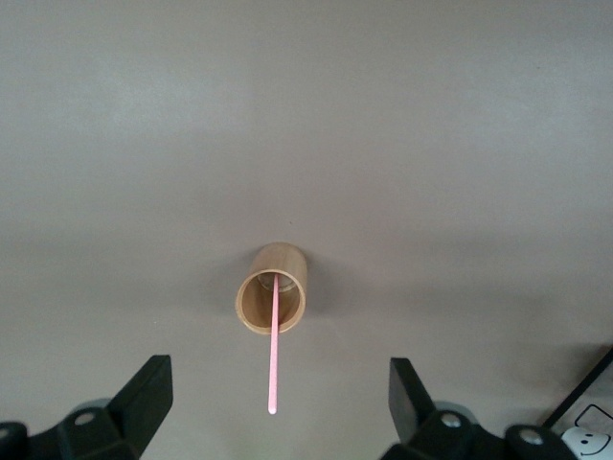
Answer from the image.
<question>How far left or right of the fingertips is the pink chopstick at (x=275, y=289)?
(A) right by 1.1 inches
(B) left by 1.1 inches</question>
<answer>B</answer>
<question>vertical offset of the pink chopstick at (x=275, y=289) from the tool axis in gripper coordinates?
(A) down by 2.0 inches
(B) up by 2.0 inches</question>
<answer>A</answer>
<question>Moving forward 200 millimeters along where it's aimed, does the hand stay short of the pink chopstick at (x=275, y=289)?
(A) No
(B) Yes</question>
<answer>B</answer>
